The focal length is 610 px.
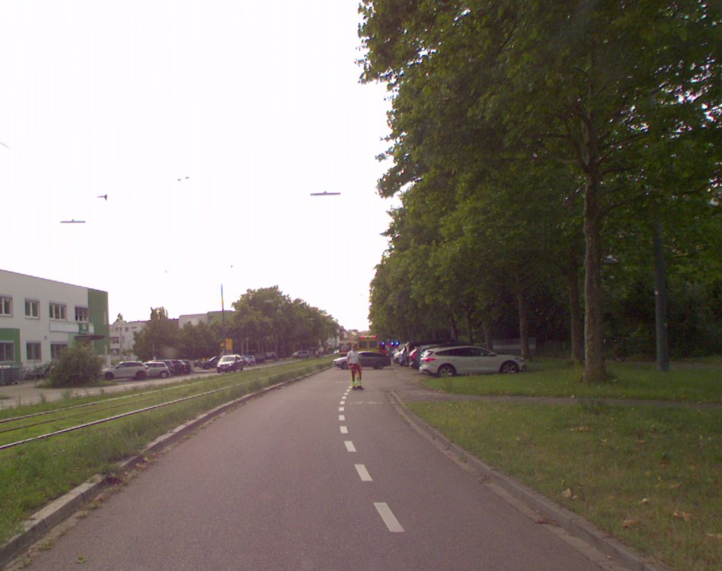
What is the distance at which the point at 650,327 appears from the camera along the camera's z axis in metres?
36.9

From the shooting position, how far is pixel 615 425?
996 centimetres

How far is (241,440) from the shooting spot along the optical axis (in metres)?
9.89

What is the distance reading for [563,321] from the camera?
183ft

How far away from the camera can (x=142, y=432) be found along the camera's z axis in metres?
9.70

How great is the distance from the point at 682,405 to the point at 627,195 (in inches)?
436

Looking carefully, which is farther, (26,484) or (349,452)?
(349,452)

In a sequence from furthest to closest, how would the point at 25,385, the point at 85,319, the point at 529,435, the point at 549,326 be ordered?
the point at 85,319, the point at 549,326, the point at 25,385, the point at 529,435

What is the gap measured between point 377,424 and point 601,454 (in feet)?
16.8

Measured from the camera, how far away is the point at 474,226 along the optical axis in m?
27.1

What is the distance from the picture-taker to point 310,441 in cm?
975

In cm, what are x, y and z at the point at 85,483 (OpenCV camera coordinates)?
(-318, 223, 635)

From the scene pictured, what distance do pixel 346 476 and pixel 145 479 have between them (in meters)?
2.40

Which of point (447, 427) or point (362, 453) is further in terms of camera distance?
point (447, 427)

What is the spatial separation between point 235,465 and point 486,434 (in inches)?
151

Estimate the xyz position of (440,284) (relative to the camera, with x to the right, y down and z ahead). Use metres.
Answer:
(3.31, 0.06, 29.89)

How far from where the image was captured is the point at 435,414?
483 inches

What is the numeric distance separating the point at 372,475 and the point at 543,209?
2834 centimetres

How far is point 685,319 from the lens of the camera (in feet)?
114

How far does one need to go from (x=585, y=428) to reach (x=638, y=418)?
0.69 meters

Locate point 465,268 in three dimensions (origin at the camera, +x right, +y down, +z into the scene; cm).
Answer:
(423, -62, 2838)

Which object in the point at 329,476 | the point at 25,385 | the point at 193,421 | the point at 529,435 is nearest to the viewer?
the point at 329,476

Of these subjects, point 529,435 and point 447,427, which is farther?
point 447,427
